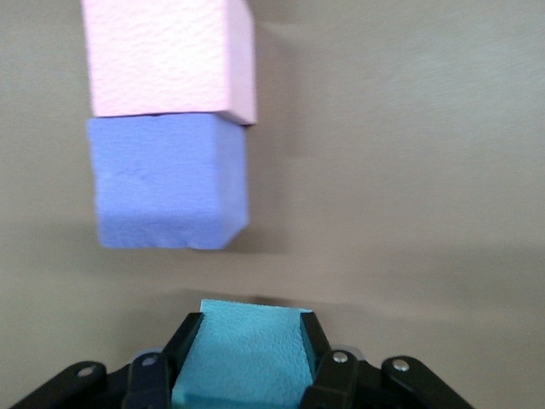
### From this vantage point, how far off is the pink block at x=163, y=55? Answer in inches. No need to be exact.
5 inches.

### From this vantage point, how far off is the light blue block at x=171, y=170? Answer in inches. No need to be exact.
6 inches.

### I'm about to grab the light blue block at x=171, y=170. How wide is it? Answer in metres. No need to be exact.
0.08 metres.

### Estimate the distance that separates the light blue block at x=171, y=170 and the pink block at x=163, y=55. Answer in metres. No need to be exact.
0.05 metres.

